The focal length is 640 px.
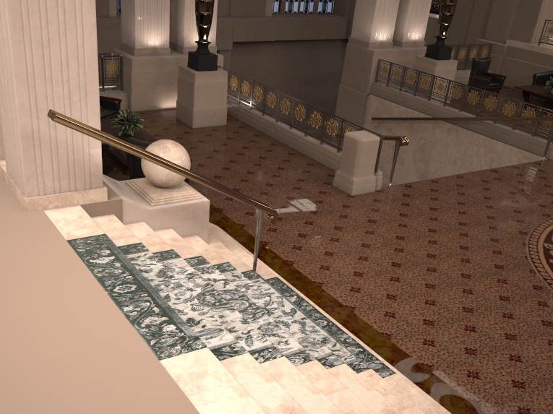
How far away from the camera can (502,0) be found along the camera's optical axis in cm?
1801

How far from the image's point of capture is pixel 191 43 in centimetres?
1296

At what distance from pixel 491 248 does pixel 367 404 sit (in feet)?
14.2

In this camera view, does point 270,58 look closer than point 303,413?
No

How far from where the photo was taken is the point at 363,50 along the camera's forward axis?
15.6 m

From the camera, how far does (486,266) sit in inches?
300

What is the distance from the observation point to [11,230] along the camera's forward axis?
16.9ft

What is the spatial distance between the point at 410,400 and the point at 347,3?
2005cm

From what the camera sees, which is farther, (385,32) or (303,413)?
(385,32)

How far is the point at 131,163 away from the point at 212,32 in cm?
574

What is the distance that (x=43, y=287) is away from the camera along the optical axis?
4.39 meters

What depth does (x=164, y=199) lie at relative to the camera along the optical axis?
6.38 meters

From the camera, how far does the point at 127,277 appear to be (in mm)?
4628

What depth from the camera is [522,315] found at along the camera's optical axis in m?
6.63

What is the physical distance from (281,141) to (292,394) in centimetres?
781

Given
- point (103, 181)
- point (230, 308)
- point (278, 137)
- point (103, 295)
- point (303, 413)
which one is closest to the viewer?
point (303, 413)

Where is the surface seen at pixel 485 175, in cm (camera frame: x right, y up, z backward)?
(340, 48, -1074)

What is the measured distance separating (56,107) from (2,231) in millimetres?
1128

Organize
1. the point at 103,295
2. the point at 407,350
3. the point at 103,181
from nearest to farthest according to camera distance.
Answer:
the point at 103,295 < the point at 407,350 < the point at 103,181

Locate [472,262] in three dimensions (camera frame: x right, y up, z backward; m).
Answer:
(2.32, -0.67, -7.68)

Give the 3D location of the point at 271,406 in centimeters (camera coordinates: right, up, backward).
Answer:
(-3, -118, -367)

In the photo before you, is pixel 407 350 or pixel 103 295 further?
pixel 407 350

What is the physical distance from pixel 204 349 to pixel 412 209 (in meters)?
5.75
